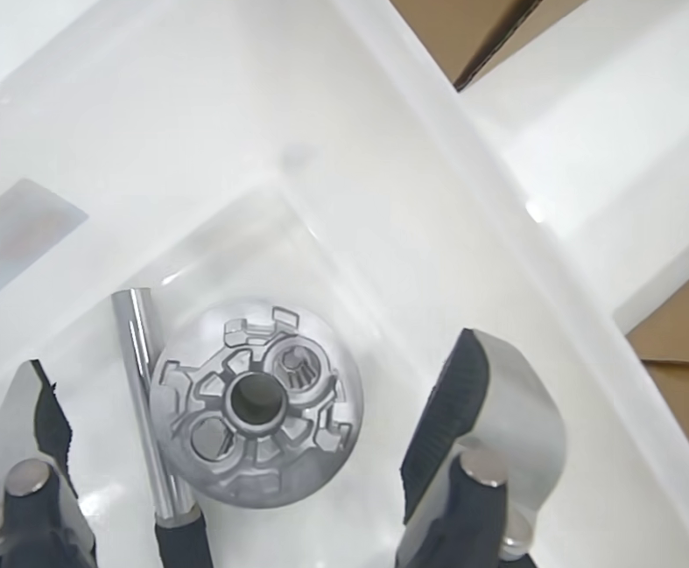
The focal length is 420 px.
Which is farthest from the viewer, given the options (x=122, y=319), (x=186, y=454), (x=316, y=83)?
(x=316, y=83)

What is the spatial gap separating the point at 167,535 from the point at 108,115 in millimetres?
172

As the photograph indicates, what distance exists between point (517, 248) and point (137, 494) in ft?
0.618

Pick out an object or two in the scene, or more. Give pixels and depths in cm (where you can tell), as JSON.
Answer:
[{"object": "clear plastic bin", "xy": [418, 120]}, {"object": "round slotted hub", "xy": [256, 410], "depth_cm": 9.9}]

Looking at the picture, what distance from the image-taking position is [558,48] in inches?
7.55

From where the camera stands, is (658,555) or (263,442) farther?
(658,555)

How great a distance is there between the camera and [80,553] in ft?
0.197

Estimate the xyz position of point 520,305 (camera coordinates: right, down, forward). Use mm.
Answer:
(70, 10, 183)

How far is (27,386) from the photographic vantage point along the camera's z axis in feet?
0.293

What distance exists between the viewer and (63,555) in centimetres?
5.7

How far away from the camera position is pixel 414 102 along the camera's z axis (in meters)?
0.183

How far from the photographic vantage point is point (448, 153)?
0.183 m

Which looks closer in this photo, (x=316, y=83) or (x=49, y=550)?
(x=49, y=550)

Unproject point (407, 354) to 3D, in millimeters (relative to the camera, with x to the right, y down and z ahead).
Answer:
(25, 31, 177)

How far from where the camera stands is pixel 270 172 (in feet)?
0.567

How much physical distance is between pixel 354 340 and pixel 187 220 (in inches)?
3.32

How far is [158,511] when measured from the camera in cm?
14.6

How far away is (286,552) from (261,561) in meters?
0.011
